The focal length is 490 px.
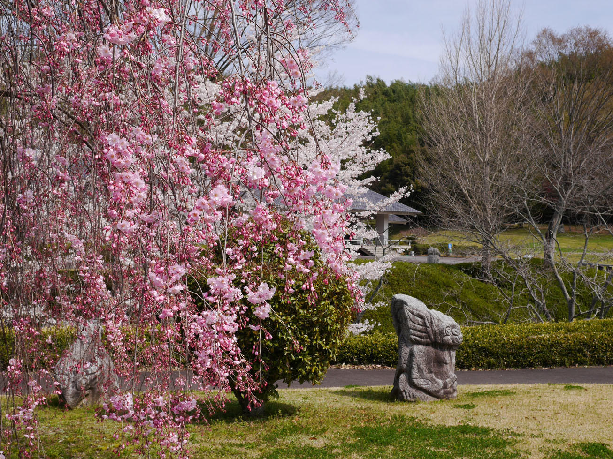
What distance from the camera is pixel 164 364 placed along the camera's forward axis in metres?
2.85

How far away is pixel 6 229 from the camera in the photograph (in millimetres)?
2479

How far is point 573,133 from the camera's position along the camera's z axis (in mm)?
13016

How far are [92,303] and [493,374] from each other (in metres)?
7.58

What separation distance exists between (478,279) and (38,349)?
11845mm

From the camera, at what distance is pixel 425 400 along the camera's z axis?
20.5ft

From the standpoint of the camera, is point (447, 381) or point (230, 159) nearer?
point (230, 159)

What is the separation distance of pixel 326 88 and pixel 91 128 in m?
11.7

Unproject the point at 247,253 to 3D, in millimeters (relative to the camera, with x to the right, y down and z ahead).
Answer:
(-268, 108, 2230)

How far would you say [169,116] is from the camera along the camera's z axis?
237cm

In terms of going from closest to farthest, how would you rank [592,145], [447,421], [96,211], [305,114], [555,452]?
[305,114], [96,211], [555,452], [447,421], [592,145]

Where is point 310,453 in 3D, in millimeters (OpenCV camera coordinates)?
(40, 2011, 4438)

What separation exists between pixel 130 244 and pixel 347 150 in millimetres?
7671

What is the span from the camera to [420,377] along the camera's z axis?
6266mm

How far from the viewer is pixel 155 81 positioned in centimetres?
276

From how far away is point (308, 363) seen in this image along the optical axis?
5.10 metres

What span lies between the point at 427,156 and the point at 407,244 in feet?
30.3

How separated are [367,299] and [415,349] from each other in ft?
21.9

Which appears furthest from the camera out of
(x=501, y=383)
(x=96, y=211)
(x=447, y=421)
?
(x=501, y=383)

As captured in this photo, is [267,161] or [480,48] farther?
[480,48]

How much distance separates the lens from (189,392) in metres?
2.63

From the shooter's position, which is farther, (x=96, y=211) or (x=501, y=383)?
(x=501, y=383)

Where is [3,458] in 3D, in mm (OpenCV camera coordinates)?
(-1399, 1060, 2281)
